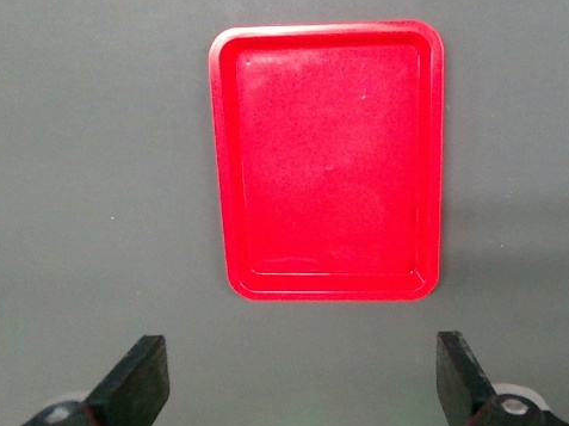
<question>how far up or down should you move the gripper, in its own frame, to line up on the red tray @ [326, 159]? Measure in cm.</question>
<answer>6.3 cm up</answer>
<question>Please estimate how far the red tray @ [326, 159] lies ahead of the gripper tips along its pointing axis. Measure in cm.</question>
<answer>41.0 cm</answer>
